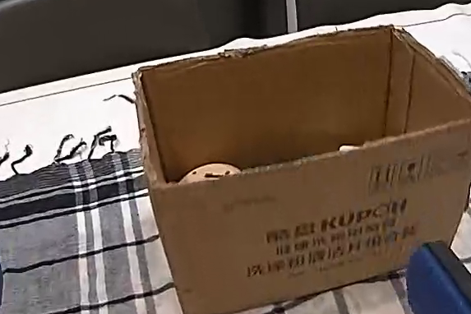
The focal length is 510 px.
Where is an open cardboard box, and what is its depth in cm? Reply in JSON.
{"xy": [317, 204], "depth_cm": 30.9}
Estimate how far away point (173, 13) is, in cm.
70.9
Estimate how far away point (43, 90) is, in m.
0.68
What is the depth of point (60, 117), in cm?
62.8
